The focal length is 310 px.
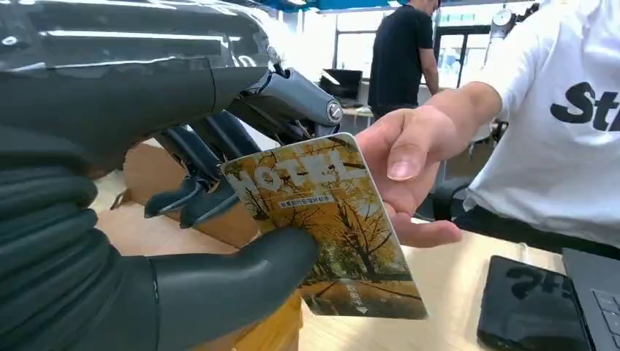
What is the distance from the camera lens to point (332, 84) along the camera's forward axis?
2981mm

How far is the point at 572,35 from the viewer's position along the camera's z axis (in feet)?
1.566

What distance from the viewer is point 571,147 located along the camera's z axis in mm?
505
